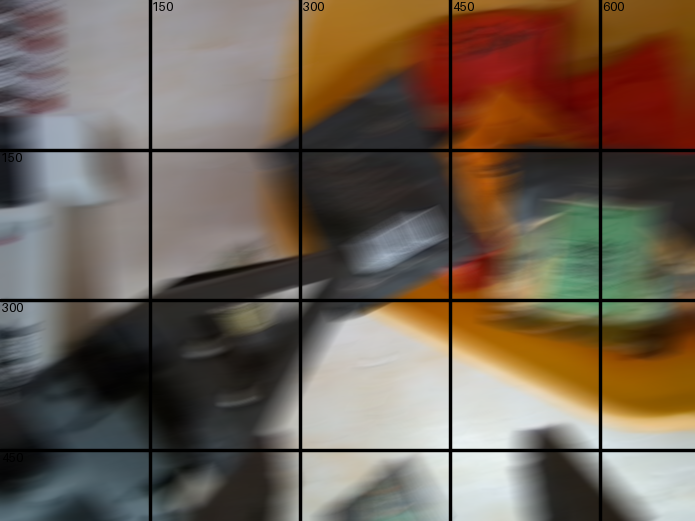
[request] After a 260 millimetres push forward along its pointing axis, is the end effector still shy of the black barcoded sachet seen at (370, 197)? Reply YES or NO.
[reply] NO.
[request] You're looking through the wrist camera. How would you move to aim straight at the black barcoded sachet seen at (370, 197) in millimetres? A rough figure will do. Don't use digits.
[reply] Left fifteen millimetres, up twenty millimetres.
